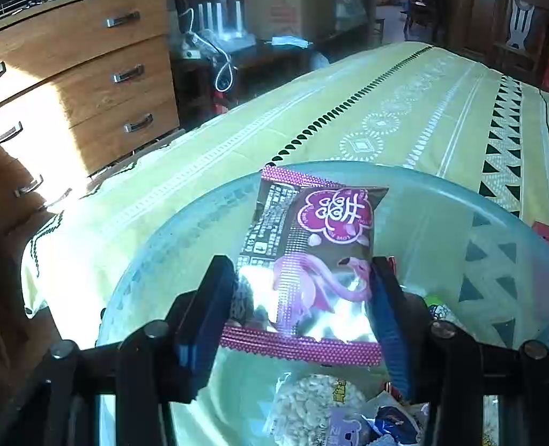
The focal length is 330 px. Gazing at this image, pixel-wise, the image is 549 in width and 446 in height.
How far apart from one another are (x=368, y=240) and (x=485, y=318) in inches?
11.08

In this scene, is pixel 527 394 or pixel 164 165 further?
pixel 164 165

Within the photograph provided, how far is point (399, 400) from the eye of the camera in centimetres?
21.7

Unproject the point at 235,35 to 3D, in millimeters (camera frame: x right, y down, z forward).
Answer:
(-175, -783, 1218)

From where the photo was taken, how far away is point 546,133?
1.955ft

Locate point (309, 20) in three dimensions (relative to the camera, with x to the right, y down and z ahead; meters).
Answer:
(0.155, -0.945, 1.321)

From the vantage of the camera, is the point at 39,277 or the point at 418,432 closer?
the point at 418,432

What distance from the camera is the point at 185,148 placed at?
0.497m

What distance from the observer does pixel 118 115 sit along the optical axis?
0.915 metres

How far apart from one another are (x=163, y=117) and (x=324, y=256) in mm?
1105

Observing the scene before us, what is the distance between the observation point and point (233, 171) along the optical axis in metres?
0.460

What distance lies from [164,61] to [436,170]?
89.9 cm

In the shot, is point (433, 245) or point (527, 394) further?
point (433, 245)

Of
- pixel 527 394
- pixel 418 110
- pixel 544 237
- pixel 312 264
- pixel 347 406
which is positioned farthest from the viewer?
pixel 418 110

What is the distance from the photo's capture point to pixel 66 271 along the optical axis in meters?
0.326

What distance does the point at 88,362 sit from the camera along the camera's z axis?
6.8 cm

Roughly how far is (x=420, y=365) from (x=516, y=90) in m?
1.120

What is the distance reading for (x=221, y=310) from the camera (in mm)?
93

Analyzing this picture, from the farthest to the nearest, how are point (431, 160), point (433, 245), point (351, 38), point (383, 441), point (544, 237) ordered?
point (351, 38)
point (431, 160)
point (544, 237)
point (433, 245)
point (383, 441)

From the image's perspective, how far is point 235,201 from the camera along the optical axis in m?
0.250

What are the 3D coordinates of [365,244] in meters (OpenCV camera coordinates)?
(0.029, 0.007, 0.101)

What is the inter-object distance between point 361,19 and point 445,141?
1619mm

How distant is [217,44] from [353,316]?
1.313m
